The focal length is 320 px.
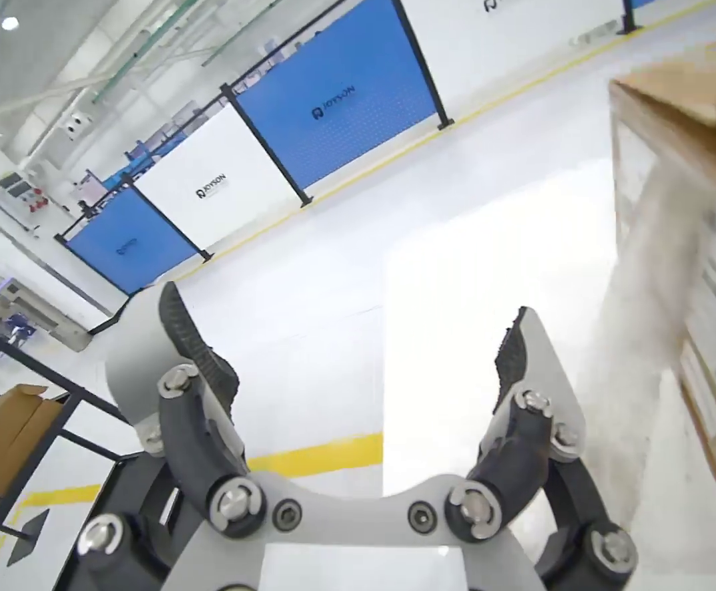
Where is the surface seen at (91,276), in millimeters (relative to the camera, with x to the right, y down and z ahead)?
(-3264, -237, 3727)

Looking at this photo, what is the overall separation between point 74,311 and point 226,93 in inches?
124.19

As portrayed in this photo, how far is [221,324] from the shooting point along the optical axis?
2307 mm

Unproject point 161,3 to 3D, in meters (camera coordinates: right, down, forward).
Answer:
(-3.685, -5.484, 5.504)

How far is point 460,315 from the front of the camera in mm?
333

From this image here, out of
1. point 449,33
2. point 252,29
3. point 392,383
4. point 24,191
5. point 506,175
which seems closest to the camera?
point 392,383

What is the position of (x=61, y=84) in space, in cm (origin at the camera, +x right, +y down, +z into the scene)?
(-504.4, -359.3, 492.3)

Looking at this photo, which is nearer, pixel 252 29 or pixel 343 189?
pixel 343 189

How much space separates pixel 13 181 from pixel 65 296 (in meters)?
1.360

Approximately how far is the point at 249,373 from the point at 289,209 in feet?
6.742

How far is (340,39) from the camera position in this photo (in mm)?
2317

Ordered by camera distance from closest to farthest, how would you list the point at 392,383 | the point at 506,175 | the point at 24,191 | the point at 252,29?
the point at 392,383 → the point at 506,175 → the point at 24,191 → the point at 252,29

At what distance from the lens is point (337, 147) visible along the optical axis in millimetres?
2851

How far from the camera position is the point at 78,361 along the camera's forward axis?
3.281 meters

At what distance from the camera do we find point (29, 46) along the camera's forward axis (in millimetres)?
3953

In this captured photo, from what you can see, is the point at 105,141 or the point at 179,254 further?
the point at 105,141

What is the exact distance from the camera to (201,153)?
2.901m

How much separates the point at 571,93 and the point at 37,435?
9.663ft

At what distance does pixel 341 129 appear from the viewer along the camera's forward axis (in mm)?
2747

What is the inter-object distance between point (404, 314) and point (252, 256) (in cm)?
279.7

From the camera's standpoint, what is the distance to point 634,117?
6.99 inches

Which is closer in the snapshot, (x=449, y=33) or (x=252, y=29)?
(x=449, y=33)

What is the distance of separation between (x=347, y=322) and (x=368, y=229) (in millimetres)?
788
